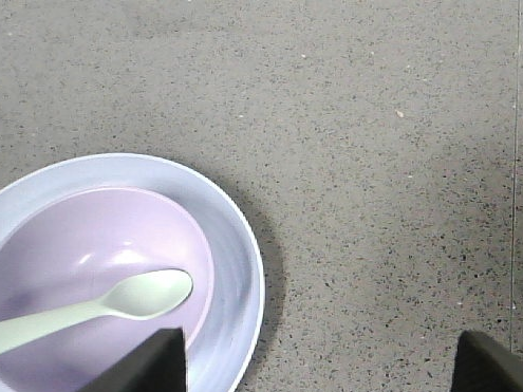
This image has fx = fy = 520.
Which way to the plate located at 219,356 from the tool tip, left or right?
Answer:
left
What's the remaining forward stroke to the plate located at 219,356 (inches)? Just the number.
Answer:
6.9
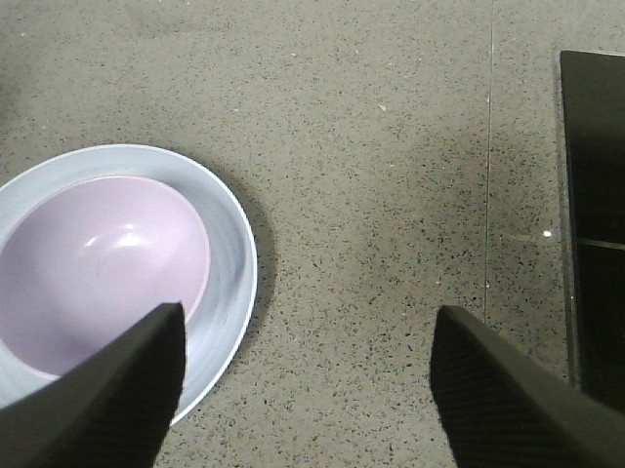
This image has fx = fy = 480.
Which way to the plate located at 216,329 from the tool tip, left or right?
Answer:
left
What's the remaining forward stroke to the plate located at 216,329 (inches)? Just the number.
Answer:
6.9
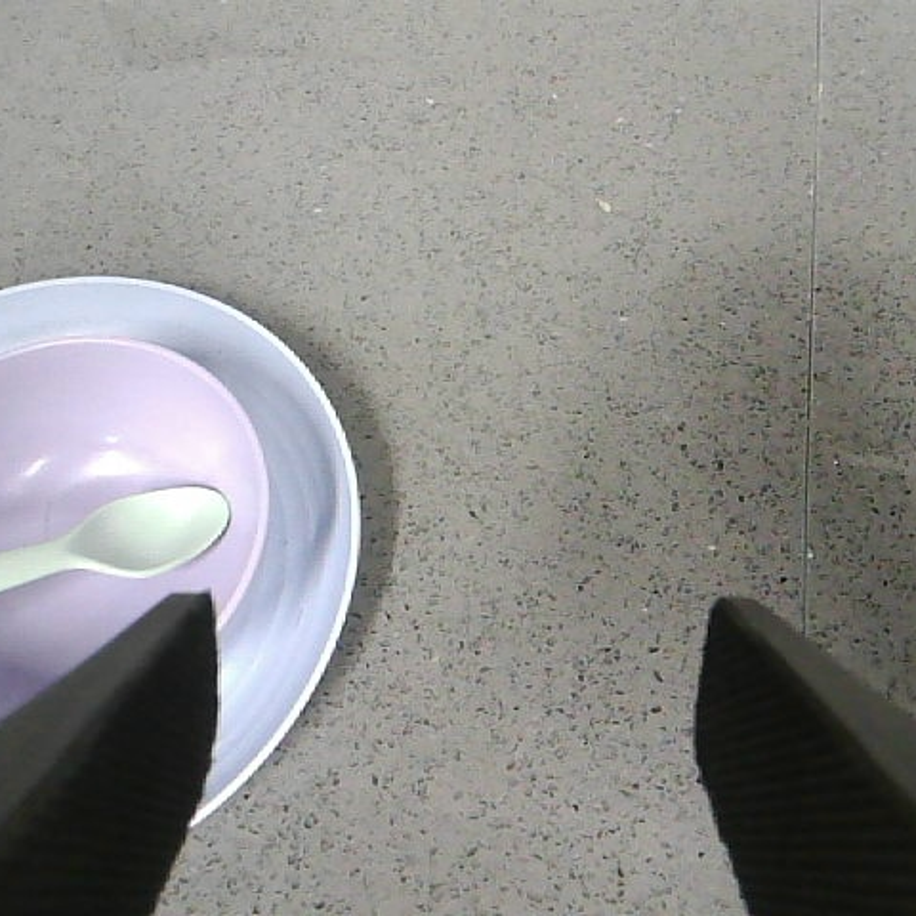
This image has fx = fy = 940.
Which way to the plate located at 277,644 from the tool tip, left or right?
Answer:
left
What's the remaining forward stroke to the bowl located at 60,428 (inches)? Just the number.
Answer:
8.8
